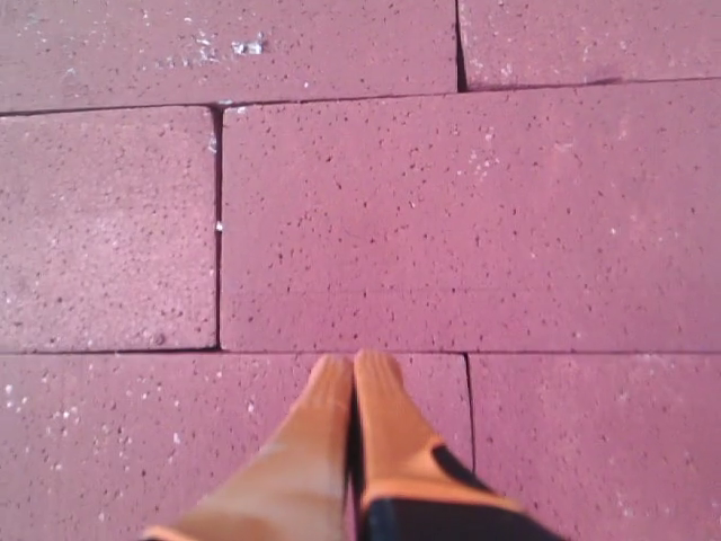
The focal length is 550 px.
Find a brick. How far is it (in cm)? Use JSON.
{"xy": [473, 220], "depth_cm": 25.2}
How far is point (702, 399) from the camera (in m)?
0.232
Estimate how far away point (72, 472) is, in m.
0.260
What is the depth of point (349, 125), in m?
0.264
